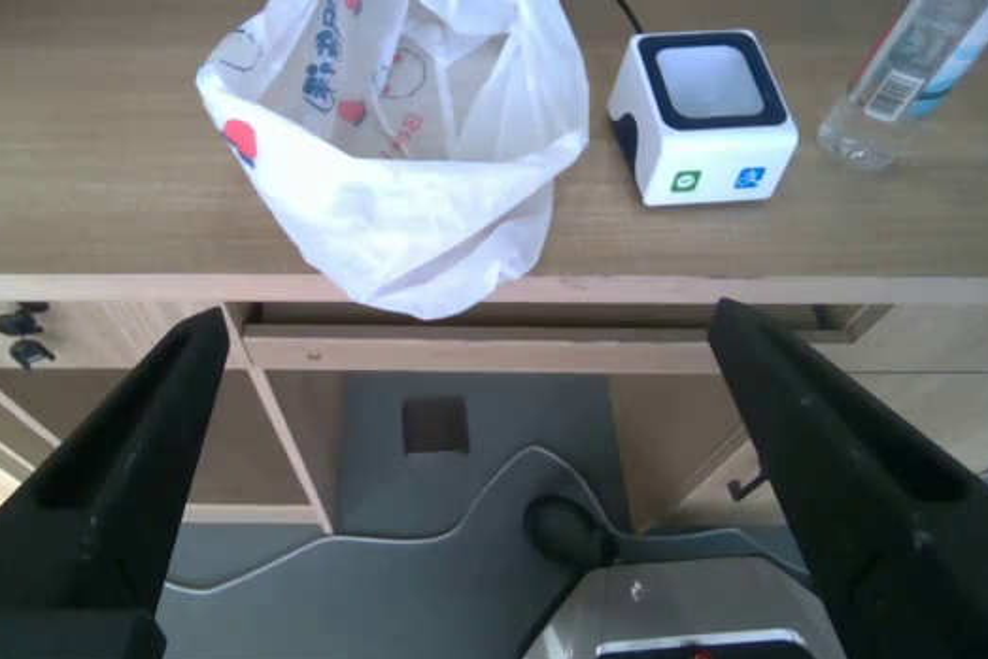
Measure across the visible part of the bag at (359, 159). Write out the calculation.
Actual size ~ 22.1 cm
Edge pixels: (240, 159), (575, 159)
Size in pixels = 575 - 240 = 335 px
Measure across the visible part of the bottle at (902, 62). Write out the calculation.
Actual size ~ 5.6 cm
Edge pixels: (878, 43), (943, 95)
Size in pixels = sqrt((943 - 878)**2 + (95 - 43)**2) = 83 px
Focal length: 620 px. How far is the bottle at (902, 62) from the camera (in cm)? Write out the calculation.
Distance from the camera = focal length * actual size / size in pixels = 620 * 5.6 / 83 = 41.8 cm
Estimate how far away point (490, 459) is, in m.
1.086
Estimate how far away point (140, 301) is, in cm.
43.1
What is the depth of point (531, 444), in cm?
110.0
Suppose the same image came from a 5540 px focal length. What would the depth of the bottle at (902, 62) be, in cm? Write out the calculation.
Distance from the camera = focal length * actual size / size in pixels = 5540 * 5.6 / 83 = 373.8 cm
